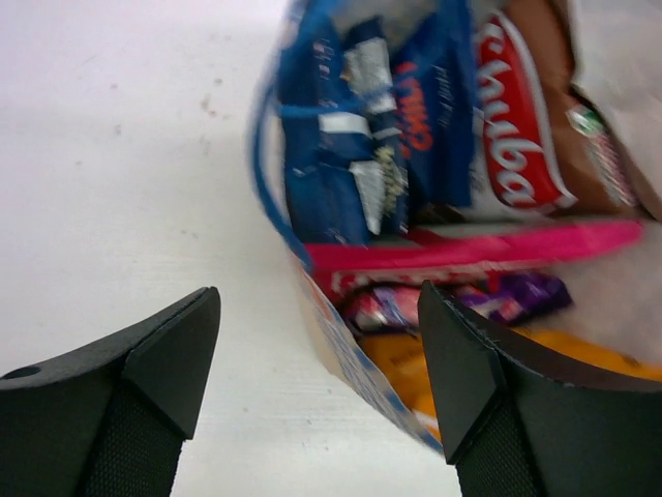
Compute the distance along the gripper's forward axis from the finger tips to the small purple packet at pixel (522, 297). roughly 73 millimetres
Which way is the small purple packet at pixel (522, 297) from the fingertips, left or right, and how far? right 132 millimetres
